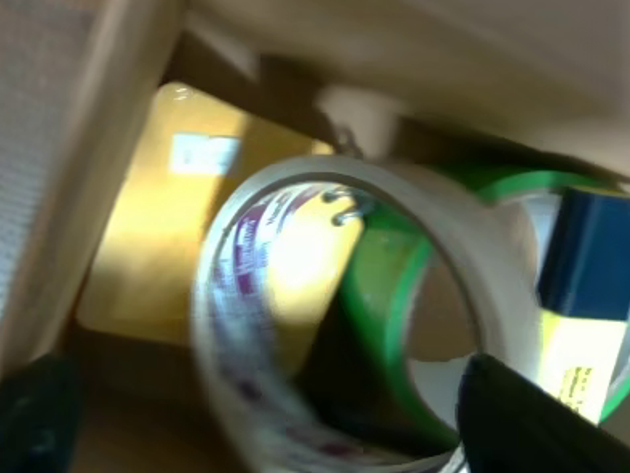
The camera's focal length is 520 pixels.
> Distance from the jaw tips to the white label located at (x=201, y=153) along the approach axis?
The white label located at (x=201, y=153): 9.3 cm.
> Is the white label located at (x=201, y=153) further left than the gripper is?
Yes.
